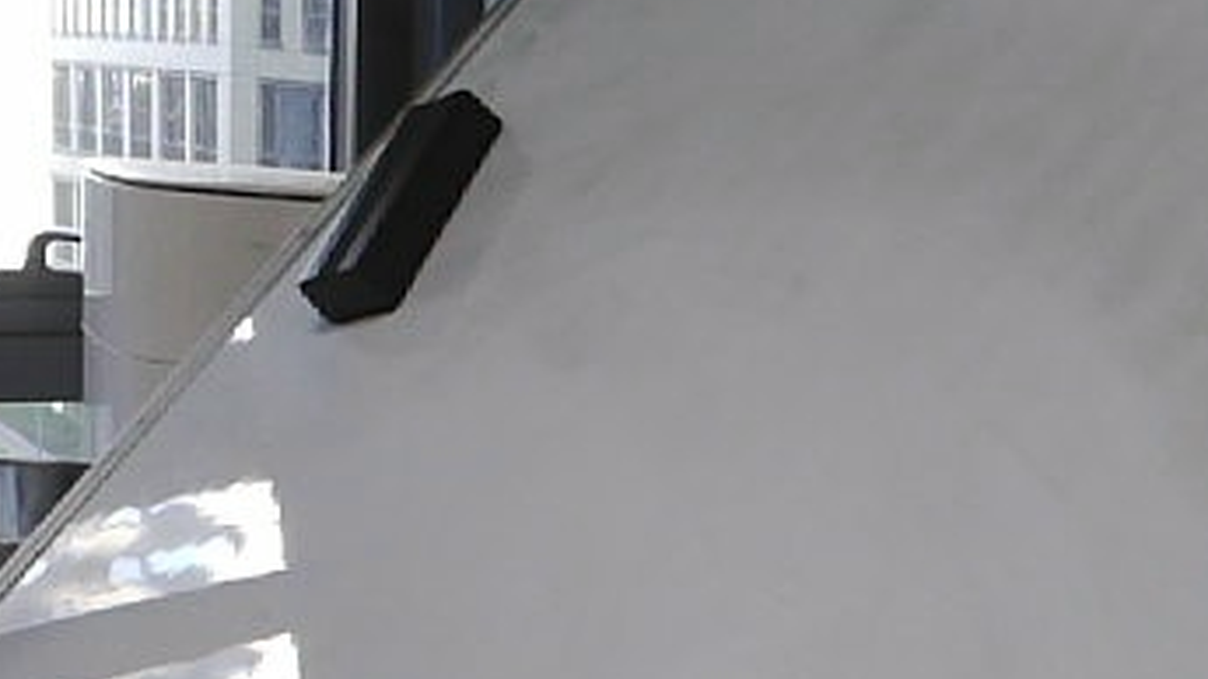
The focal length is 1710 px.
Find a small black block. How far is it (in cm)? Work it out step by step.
Pixel: (404, 204)
Endpoints: (329, 319), (461, 92)
Apparent size = √((461 - 329)² + (319 - 92)²) = 263 px
Real size ≈ 12.1 cm
Depth = focal length × real size / apparent size = 1710 × 12.1 / 263 = 78.7 cm
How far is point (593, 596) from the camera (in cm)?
55.1
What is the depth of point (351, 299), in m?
0.762
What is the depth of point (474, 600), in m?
0.591
